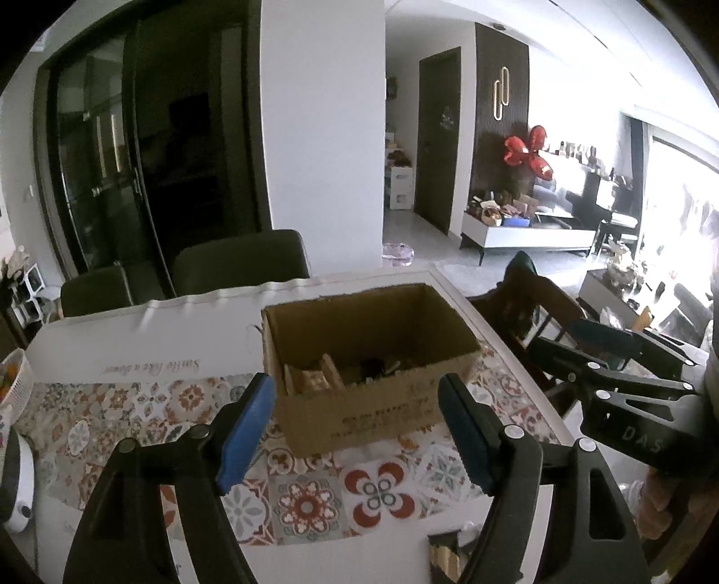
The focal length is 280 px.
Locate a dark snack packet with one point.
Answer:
[443,553]

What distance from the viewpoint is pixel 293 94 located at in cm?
95.8

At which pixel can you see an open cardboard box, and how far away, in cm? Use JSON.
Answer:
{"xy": [382, 413], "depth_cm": 29.1}

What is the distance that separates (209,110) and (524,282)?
160.2cm

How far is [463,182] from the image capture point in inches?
89.80

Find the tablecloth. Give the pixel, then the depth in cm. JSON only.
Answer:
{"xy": [309, 499], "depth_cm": 27.5}

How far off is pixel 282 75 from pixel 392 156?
108.89 inches

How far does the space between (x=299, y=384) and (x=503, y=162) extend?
2678mm

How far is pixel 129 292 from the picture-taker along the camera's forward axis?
2.001 ft

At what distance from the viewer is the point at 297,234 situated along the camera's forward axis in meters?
0.698

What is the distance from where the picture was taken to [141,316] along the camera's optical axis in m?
0.564

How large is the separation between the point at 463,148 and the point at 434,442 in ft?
8.499

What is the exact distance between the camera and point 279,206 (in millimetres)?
1271

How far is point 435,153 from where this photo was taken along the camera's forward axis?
2693mm

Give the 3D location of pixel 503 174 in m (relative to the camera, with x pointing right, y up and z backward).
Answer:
(1.406, 1.248, -2.154)

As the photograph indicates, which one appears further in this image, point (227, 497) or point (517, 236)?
point (517, 236)

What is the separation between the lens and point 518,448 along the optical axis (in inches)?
2.50

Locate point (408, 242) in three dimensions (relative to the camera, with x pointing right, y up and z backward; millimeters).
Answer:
(521, 629, -2665)

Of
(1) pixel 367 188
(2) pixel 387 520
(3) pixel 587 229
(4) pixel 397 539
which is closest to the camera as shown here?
(4) pixel 397 539

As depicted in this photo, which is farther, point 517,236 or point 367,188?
point 517,236
